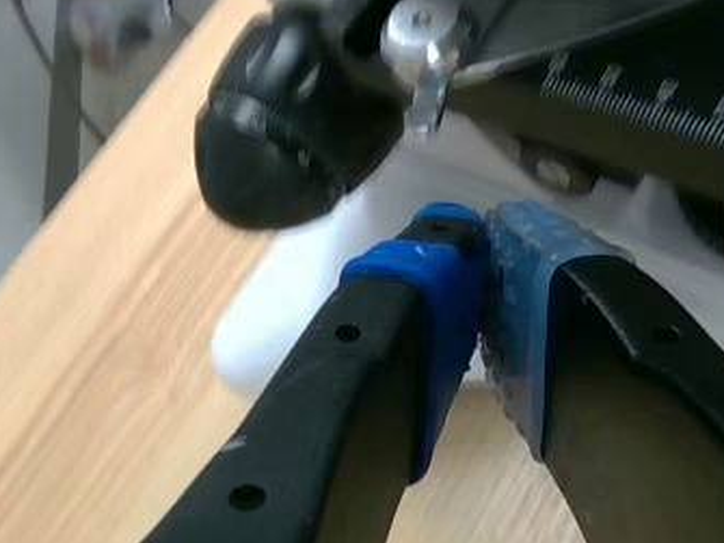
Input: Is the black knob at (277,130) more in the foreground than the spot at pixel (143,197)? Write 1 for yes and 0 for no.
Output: 1
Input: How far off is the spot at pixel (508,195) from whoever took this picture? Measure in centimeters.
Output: approx. 26.7 centimeters
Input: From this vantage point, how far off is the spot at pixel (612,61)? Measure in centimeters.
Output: approx. 13.7 centimeters
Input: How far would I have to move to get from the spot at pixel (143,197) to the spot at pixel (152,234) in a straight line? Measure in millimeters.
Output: approx. 25 millimeters
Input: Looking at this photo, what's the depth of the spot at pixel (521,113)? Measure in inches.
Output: approx. 5.9 inches
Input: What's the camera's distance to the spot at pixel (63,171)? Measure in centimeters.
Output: approx. 142.9 centimeters
